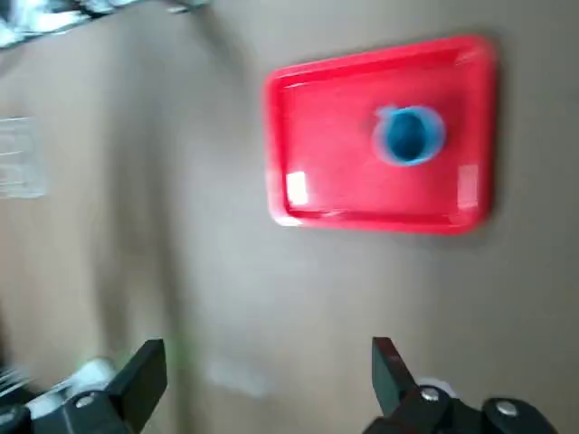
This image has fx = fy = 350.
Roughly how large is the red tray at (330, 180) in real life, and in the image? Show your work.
True span ≈ 34.2 cm
Edges: (269, 135), (492, 135)
Span in the image = 492 − 269 = 223 px
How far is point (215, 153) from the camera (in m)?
0.706
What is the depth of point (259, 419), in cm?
80.5
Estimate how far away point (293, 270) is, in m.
0.676
